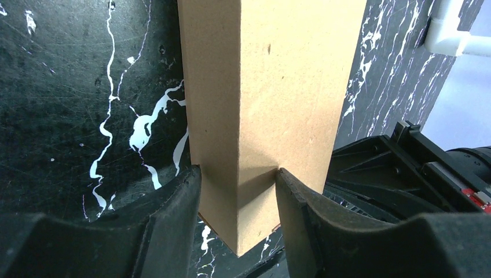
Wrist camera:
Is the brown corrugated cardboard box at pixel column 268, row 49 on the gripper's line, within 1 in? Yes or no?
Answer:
No
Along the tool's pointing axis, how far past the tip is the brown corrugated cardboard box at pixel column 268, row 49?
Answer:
Around 1 cm
